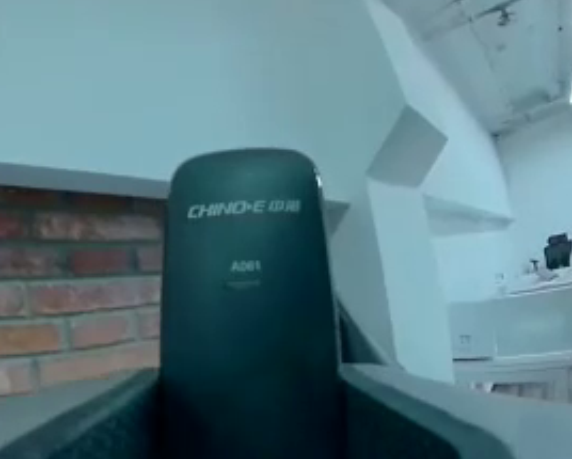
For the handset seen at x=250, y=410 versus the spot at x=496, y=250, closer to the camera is the handset seen at x=250, y=410.
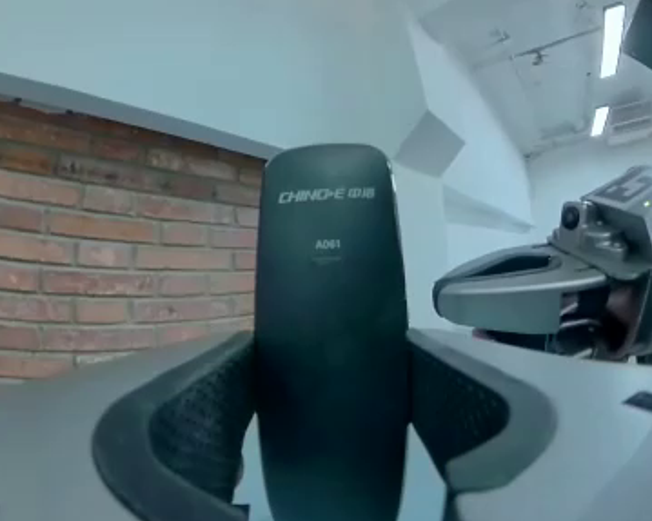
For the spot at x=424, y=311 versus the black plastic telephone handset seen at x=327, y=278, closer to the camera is the black plastic telephone handset seen at x=327, y=278.
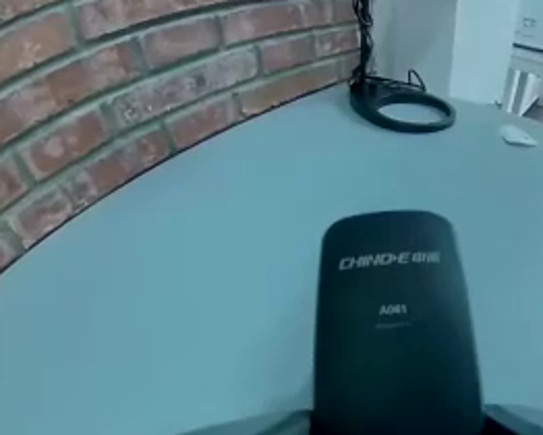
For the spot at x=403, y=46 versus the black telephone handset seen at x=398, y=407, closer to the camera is the black telephone handset seen at x=398, y=407.
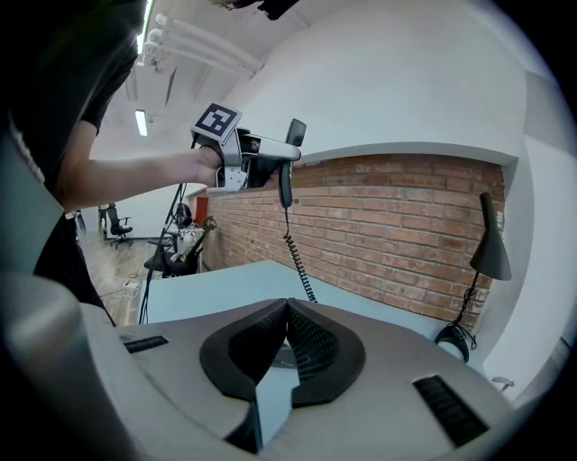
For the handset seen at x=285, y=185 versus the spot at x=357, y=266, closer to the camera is the handset seen at x=285, y=185.
